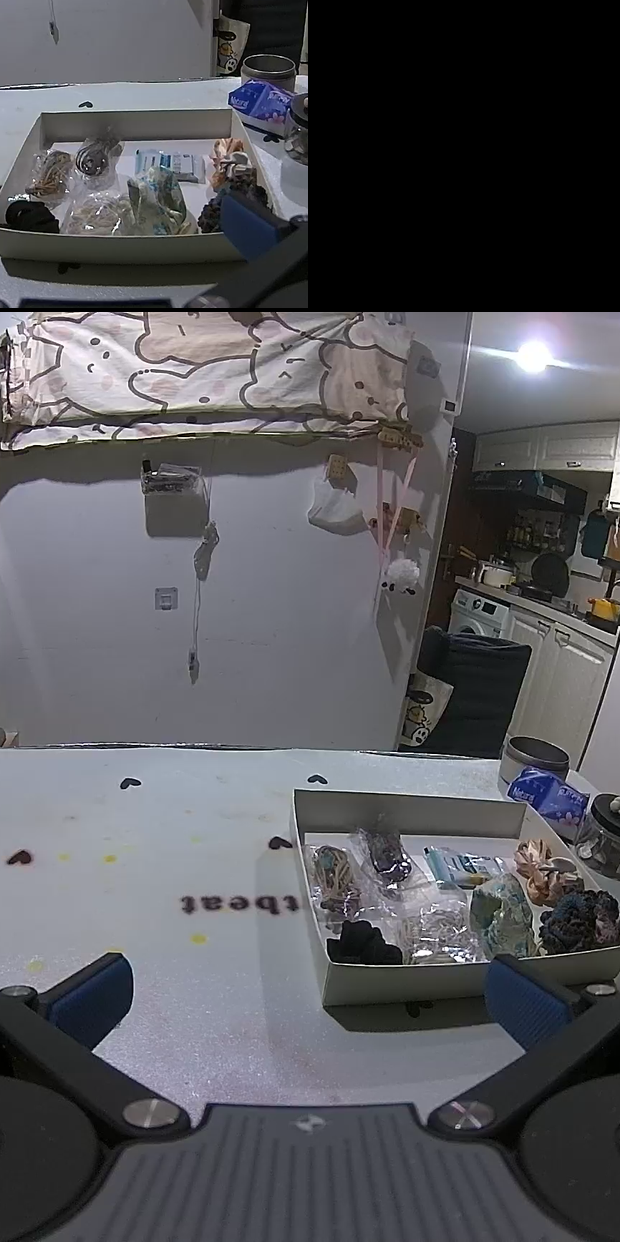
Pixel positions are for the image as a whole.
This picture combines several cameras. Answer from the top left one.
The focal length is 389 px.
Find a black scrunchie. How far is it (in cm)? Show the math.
Position in the image: (31, 217)
Edge pixels: (5, 213), (56, 219)
Apparent size = √((56 − 5)² + (219 − 213)²) = 51 px
Actual size ≈ 6.1 cm
Distance from the camera = focal length × actual size ÷ apparent size = 389 × 6.1 ÷ 51 = 46.5 cm
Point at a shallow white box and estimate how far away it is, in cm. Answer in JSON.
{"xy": [133, 120], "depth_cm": 63.3}
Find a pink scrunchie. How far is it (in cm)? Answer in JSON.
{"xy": [231, 160], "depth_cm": 49.8}
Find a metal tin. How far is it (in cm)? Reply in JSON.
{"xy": [267, 71], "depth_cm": 75.0}
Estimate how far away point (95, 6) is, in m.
1.394
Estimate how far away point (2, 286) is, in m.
0.387
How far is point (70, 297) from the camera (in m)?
0.374
